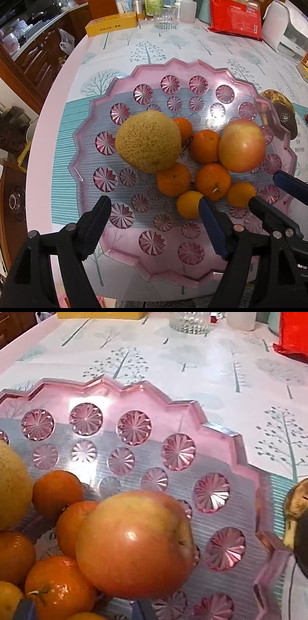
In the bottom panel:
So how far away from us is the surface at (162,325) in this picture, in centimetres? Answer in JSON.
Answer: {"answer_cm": 53.5}
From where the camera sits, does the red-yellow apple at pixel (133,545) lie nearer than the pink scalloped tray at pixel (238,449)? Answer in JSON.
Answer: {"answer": true}
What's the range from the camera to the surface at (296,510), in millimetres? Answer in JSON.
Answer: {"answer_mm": 232}
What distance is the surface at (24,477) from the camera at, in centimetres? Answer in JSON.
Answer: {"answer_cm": 18.2}
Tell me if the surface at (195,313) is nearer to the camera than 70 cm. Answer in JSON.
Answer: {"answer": true}
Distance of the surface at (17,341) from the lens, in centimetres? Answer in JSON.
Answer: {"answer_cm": 49.3}
